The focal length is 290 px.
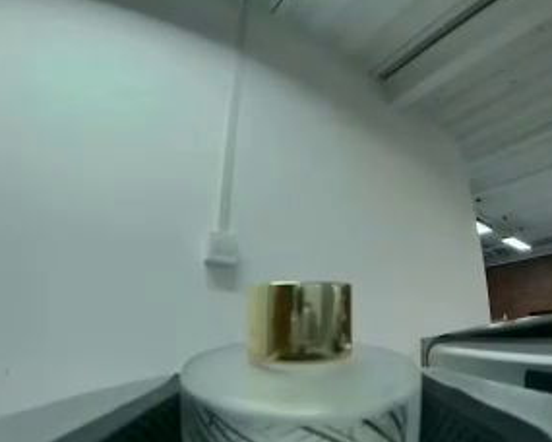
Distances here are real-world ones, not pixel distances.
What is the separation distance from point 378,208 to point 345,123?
43.6 cm

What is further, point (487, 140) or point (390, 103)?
point (487, 140)

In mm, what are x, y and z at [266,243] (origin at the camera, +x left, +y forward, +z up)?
(31, 923, -71)

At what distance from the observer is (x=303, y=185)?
107.9 centimetres

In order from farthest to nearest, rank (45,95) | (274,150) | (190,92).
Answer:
(274,150) > (190,92) > (45,95)

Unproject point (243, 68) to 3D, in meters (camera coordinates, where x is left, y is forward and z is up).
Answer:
(0.135, 1.089, 0.599)

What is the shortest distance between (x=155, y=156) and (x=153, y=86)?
0.253 metres

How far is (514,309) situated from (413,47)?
16.053ft

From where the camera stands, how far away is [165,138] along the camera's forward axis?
0.844m

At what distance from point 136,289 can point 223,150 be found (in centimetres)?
50.5

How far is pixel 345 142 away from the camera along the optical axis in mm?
1293

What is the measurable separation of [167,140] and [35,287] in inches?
20.83

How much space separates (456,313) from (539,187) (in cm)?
219.9

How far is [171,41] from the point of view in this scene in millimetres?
950

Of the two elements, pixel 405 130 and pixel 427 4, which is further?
pixel 405 130

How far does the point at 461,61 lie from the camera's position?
1.289 m

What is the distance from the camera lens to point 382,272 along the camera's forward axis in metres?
1.179

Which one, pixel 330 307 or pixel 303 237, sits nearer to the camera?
pixel 330 307

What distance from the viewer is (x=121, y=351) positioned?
62.2cm

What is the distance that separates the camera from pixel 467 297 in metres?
1.554

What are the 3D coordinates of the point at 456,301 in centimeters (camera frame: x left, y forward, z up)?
(-103.3, 145.9, -45.8)

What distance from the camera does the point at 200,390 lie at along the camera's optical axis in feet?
0.222

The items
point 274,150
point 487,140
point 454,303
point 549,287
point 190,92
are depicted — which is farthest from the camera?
point 549,287
